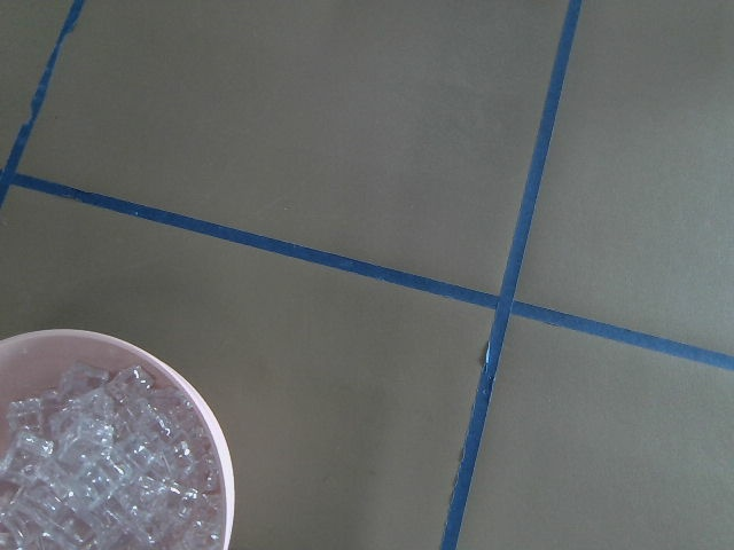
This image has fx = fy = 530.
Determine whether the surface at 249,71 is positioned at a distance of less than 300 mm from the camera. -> Nope.
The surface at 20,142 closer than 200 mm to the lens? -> Nope.
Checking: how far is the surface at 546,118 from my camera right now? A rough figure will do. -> Roughly 413 mm.
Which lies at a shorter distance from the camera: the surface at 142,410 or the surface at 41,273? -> The surface at 142,410.
